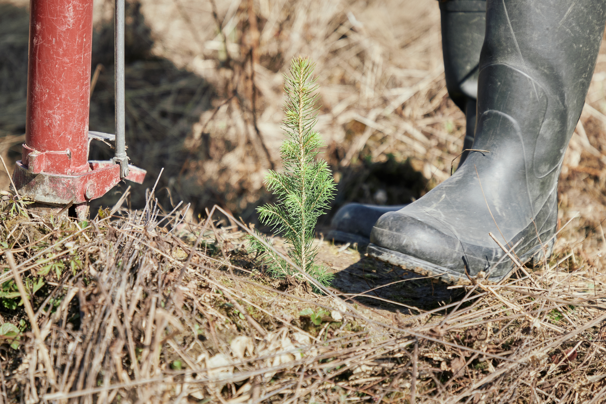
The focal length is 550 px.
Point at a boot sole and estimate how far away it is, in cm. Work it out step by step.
Pixel: (437, 269)
Opposite edges: (368, 254), (548, 256)
Size in pixels = √((548 - 368)² + (256 - 254)²) = 180 px
Physical size ≈ 22.1 cm
Depth = focal length × physical size / size in pixels = 550 × 22.1 / 180 = 67.5 cm
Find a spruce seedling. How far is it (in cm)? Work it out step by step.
Pixel: (297, 182)
Opposite edges: (292, 275), (305, 59)
Size in pixels = √((305 - 292)² + (275 - 59)²) = 216 px
Physical size ≈ 25.8 cm
Depth = focal length × physical size / size in pixels = 550 × 25.8 / 216 = 65.7 cm
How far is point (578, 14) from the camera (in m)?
0.70
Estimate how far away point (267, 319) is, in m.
0.62
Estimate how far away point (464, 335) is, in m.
0.62
